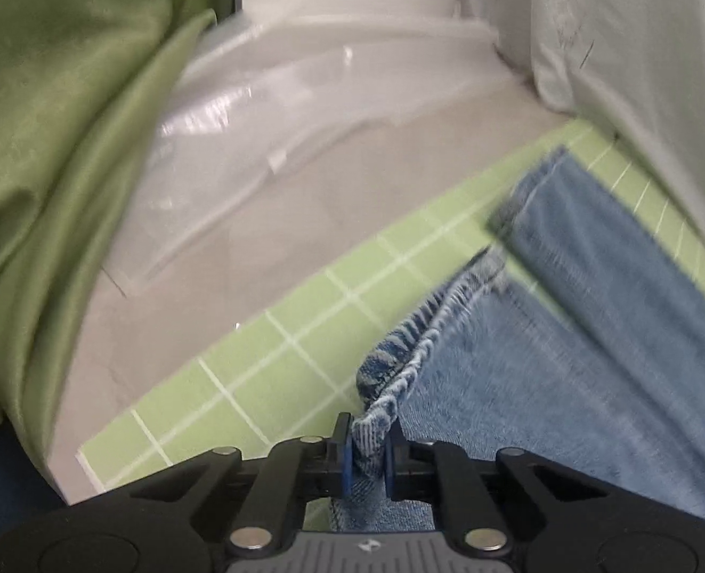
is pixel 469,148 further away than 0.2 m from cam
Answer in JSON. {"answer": true}
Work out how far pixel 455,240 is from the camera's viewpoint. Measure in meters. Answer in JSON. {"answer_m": 0.288}
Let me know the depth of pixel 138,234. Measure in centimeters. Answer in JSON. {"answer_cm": 24.5}
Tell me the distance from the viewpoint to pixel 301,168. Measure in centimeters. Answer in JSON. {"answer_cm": 30.0}
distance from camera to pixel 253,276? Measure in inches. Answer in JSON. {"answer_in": 9.6}
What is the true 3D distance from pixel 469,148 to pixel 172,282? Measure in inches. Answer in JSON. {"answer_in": 11.0}
